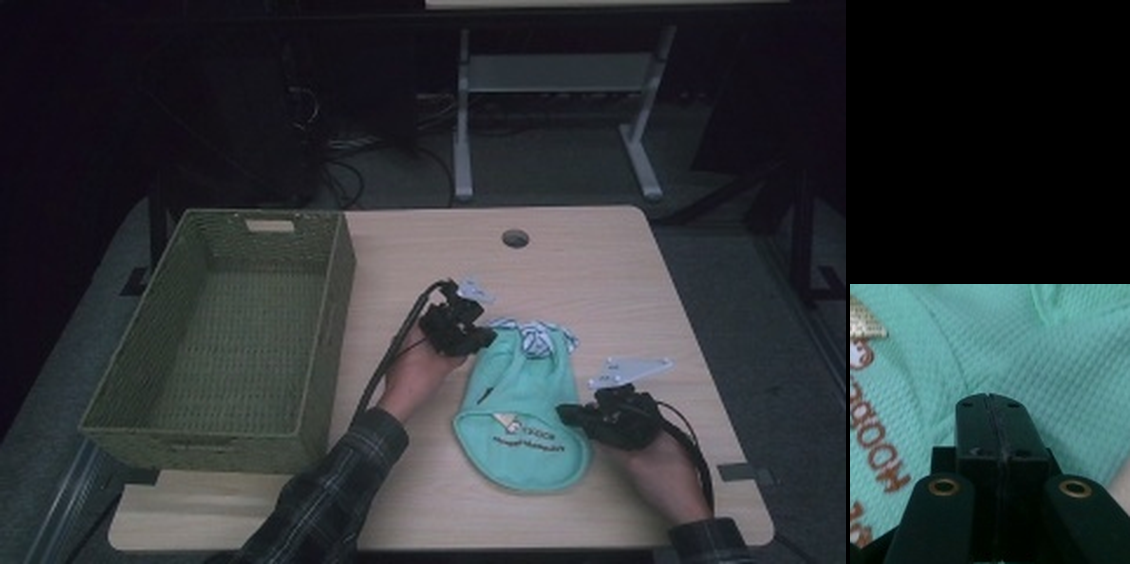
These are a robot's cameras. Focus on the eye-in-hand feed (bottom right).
> Depth to the spot at pixel (1009, 369), please. (in centimeters)
10.4
> How much distance separates the camera from the spot at pixel (1060, 358)? (in centimeters)
10.3
> please estimate depth for the spot at pixel (1120, 476)
(in centimeters)
10.5
> What's the additional depth of the spot at pixel (1109, 471) compared with the spot at pixel (1081, 487)? (in centimeters)
2.5
> What's the distance to the spot at pixel (931, 431) from the camera position? (in centimeters)
9.9
> What's the distance to the spot at pixel (935, 348) from the camera position? (in centimeters)
10.8
